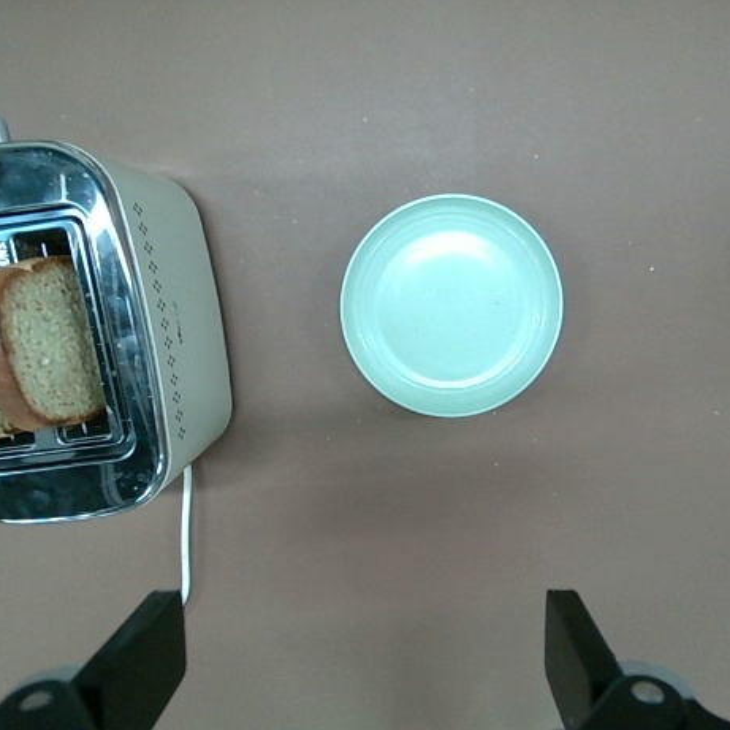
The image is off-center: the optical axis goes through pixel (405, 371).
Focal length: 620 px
**Question:** Position of the bread slice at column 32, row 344 w.r.t. the fingertips, camera axes x forward, y right, z down, in millimeters.
**Answer:** [203, -215, -78]

